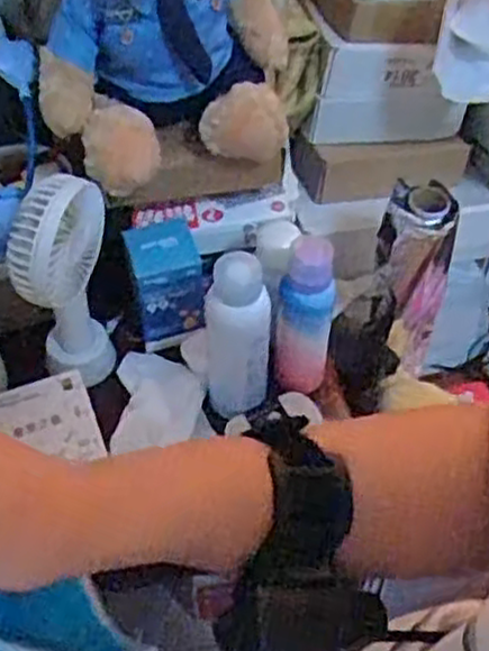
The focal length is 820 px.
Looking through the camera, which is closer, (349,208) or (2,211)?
(2,211)

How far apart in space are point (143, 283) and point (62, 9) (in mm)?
226

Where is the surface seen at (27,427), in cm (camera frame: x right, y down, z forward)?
(-17.2, 8.1, 64.6)

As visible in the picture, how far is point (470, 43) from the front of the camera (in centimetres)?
74.5

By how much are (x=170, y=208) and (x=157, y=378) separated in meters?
0.152

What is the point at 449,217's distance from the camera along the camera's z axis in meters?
0.679

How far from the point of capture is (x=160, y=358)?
2.412ft

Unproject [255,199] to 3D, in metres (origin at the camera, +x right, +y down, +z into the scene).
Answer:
(0.010, -0.114, 0.737)

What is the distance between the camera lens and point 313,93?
799 millimetres

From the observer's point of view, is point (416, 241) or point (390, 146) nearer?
point (416, 241)

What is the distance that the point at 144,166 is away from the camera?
0.632m

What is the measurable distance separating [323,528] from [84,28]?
438 millimetres

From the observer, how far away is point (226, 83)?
647 mm

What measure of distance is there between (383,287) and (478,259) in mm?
180

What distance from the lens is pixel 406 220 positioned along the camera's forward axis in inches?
26.76

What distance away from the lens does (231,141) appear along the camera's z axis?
0.634 meters

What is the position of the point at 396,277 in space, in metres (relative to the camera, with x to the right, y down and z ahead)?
(0.129, -0.041, 0.715)

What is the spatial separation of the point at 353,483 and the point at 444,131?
569mm

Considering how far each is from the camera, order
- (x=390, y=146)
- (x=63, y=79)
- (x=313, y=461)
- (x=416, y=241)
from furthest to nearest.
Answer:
(x=390, y=146)
(x=416, y=241)
(x=63, y=79)
(x=313, y=461)

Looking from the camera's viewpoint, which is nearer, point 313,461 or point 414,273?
point 313,461

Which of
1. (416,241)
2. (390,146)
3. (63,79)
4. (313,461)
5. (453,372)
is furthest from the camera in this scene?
(453,372)

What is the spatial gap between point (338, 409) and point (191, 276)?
0.175 metres

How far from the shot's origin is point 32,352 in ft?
2.287
